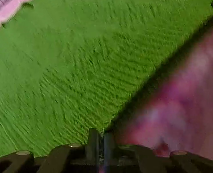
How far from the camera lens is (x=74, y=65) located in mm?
232

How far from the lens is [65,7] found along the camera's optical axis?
1.191 feet

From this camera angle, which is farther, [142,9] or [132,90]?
[142,9]

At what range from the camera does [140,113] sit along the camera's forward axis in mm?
170

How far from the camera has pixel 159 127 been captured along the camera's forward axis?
0.164m

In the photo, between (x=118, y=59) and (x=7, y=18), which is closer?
(x=118, y=59)

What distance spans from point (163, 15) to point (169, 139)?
11.4 cm

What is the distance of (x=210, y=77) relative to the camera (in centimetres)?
17.9

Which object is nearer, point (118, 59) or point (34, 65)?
point (118, 59)

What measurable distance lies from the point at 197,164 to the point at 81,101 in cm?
12.2

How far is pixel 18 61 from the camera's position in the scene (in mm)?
315

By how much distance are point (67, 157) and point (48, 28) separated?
274 millimetres

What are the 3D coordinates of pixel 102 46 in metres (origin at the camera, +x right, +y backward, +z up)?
(-0.003, -0.227, 0.038)

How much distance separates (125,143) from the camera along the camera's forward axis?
16.4 cm

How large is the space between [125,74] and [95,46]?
0.188 feet

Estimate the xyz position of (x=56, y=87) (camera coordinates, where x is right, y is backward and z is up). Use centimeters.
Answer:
(-4.8, -22.4, -0.1)

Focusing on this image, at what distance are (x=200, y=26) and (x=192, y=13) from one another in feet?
0.060

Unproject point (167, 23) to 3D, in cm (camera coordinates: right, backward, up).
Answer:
(5.4, -20.3, 5.6)

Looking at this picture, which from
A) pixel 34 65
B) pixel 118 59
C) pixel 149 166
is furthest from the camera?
pixel 34 65

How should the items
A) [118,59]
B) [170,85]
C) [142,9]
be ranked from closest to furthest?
[170,85] → [118,59] → [142,9]

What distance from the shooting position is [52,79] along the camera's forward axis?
0.237 m

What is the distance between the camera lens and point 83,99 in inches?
7.66

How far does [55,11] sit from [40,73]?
0.164 meters
